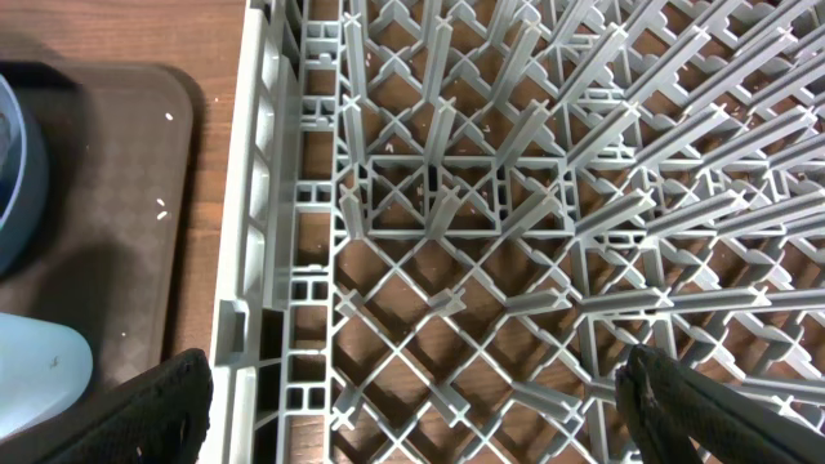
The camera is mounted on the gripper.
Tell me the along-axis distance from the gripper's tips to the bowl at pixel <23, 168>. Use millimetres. 168mm
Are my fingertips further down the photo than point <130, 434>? no
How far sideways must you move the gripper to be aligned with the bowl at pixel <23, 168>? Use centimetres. 23.1cm left
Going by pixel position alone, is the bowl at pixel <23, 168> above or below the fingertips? above
